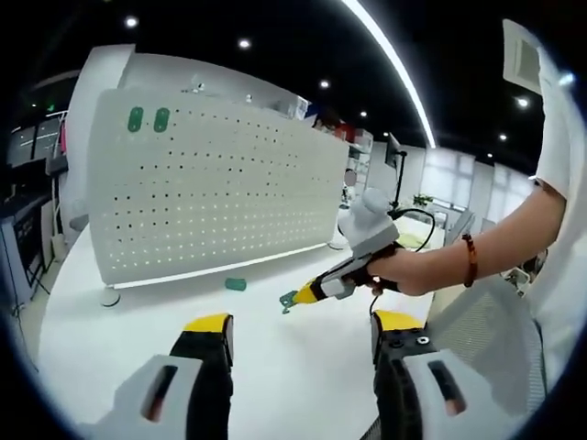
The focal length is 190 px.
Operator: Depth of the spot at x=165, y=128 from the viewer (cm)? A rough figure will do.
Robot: 25 cm
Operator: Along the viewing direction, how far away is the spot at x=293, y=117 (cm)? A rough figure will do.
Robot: 266 cm
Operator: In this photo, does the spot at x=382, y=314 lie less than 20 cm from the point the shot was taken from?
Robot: yep
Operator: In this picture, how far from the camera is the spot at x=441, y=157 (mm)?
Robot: 4343 mm
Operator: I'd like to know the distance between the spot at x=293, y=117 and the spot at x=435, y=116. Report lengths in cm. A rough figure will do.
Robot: 325 cm
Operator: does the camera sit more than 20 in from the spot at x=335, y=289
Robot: nope
